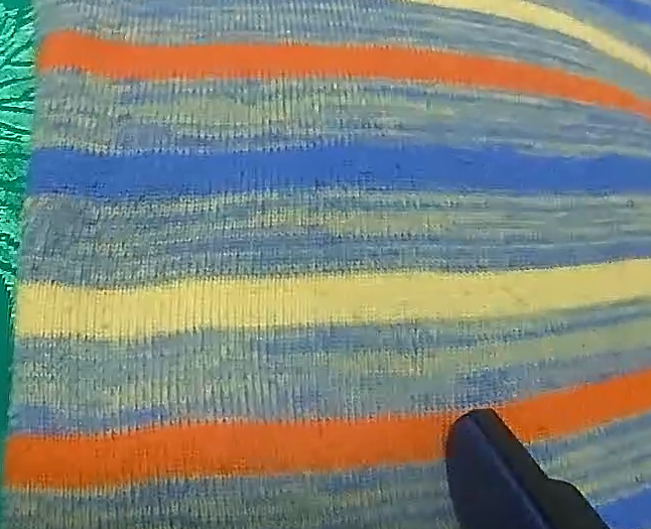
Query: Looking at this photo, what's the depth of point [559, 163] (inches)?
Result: About 5.7 in.
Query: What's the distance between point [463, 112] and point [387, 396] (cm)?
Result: Best guess: 6.9 cm.
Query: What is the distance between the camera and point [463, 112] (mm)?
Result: I'd estimate 141 mm.
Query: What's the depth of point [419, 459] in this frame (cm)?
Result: About 10.7 cm from the camera.
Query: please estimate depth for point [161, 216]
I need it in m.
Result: Roughly 0.111 m from the viewpoint.
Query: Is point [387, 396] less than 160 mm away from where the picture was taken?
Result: yes
